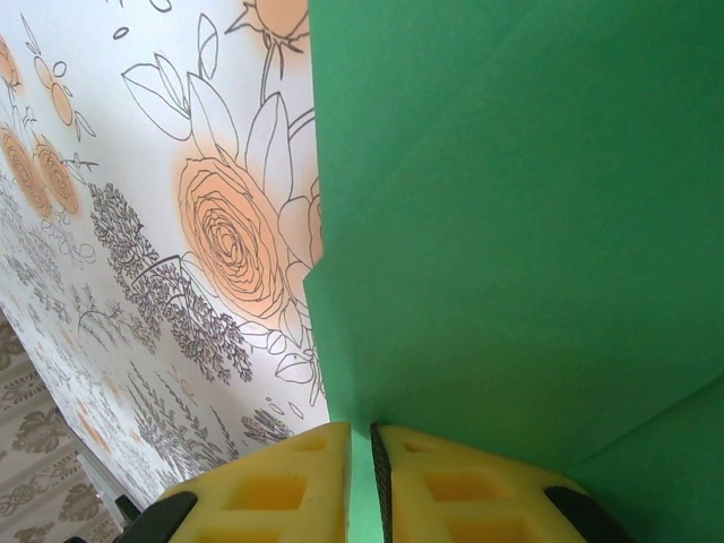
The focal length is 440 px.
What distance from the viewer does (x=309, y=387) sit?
0.343 ft

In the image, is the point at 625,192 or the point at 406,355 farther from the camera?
the point at 406,355

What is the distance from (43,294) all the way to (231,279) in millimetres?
243

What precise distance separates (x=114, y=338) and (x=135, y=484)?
24.7 centimetres

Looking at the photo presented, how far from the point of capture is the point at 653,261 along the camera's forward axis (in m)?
0.044

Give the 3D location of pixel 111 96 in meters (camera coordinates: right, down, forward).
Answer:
(-0.062, -0.043, 0.107)

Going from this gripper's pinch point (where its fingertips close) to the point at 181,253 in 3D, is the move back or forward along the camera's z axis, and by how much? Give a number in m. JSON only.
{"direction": "forward", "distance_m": 0.025}

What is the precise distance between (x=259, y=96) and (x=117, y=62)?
0.049m

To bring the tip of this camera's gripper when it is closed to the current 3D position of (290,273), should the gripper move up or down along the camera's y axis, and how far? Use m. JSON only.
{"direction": "up", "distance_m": 0.035}

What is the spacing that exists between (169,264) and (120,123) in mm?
39

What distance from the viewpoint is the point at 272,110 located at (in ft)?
0.238

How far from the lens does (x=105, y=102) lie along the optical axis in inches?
4.32

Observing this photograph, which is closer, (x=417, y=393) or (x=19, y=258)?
(x=417, y=393)

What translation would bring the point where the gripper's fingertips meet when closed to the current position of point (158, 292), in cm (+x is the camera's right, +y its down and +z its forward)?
(-6.8, -2.9, 4.9)

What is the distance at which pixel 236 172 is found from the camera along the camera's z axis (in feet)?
0.284

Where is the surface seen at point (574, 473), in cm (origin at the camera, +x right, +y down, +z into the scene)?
(2.9, 2.9, 6.2)

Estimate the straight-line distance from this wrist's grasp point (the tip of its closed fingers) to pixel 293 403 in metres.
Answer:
0.028

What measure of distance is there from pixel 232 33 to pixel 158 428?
0.696 ft

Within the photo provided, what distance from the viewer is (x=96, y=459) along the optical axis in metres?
0.509

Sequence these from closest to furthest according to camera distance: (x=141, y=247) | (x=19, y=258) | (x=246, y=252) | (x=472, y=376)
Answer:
(x=472, y=376) → (x=246, y=252) → (x=141, y=247) → (x=19, y=258)

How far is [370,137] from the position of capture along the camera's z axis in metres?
0.061

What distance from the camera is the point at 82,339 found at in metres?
0.257

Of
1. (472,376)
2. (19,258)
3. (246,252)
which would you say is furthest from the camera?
(19,258)

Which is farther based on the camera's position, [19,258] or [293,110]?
[19,258]

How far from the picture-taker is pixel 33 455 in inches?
23.92

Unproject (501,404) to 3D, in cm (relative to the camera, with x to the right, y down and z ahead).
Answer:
(2.0, 2.0, 6.5)

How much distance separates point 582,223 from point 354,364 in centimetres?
5.2
